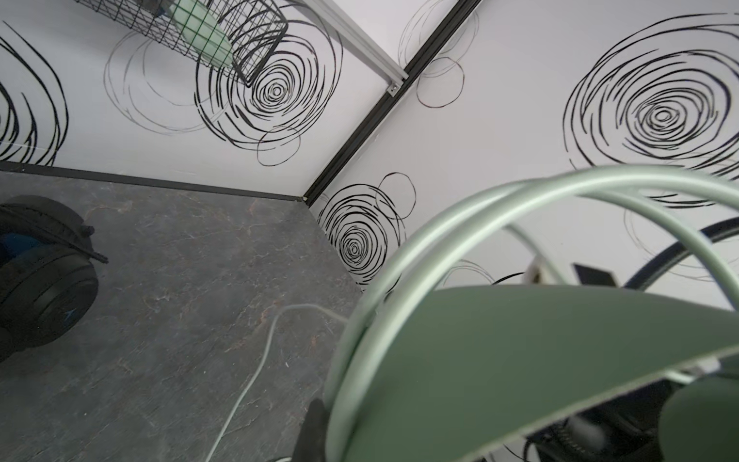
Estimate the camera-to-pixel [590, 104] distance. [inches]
Around 27in
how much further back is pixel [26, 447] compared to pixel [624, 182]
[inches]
Around 7in
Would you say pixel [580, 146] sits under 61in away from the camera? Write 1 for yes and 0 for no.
1
